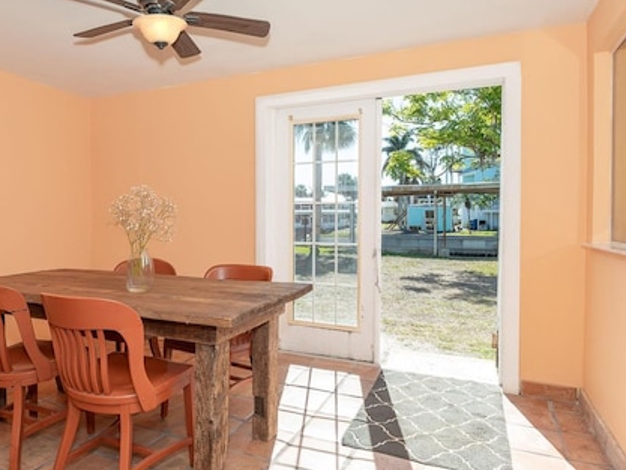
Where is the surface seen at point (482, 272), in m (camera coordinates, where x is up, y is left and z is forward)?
(-0.71, -3.22, 9.25)

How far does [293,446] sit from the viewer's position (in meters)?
2.41

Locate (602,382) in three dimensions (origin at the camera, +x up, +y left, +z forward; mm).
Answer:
(-793, -1544, 2683)

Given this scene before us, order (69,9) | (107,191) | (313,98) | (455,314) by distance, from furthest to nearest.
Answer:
(455,314) > (107,191) > (313,98) > (69,9)

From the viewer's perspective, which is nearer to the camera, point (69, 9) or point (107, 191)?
point (69, 9)

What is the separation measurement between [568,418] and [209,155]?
328cm

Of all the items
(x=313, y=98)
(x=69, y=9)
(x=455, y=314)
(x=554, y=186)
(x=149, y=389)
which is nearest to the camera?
(x=149, y=389)

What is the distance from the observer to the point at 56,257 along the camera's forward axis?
417 cm

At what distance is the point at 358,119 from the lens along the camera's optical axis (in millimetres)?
3729

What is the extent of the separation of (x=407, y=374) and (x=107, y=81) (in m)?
3.65

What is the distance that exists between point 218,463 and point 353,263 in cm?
215

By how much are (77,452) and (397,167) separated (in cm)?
933

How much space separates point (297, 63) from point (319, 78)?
22 cm

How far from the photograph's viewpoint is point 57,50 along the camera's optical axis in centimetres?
316

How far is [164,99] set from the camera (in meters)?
4.22

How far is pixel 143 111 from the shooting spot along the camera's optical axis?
14.1 feet

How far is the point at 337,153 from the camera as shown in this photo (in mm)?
3828

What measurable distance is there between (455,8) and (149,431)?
3049mm

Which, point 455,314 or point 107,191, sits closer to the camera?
point 107,191

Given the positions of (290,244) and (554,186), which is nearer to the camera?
(554,186)

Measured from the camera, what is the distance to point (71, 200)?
433 centimetres

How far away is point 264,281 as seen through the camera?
282 cm

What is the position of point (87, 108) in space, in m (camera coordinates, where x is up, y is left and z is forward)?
(1.35, 2.40, 4.50)
